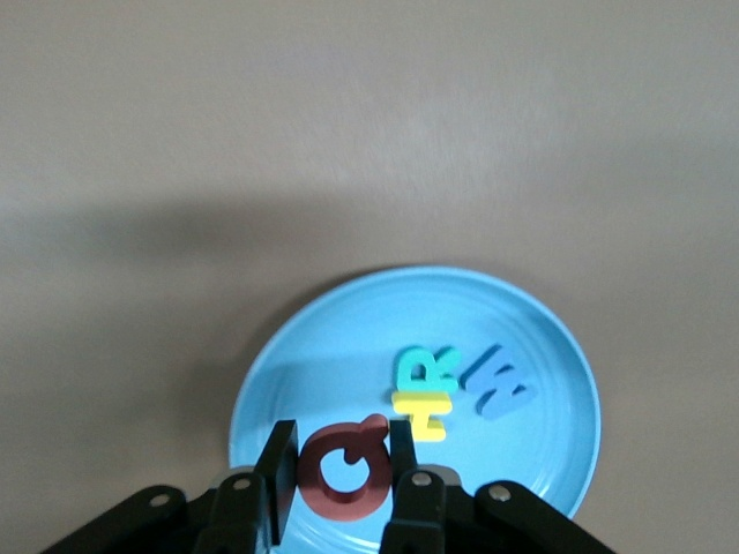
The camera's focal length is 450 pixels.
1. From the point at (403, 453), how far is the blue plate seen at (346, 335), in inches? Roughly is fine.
4 in.
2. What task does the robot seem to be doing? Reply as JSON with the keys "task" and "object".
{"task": "picking up or placing a letter at the plate", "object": "dark red letter Q"}
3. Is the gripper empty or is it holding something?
The gripper has an object between its fingers.
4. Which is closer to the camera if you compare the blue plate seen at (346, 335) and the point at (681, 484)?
The blue plate seen at (346, 335).
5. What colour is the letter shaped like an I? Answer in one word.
Yellow
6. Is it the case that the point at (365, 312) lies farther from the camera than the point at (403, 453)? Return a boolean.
True
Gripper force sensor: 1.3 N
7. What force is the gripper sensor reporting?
1.3 N
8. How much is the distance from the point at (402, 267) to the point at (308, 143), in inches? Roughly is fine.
3 in.
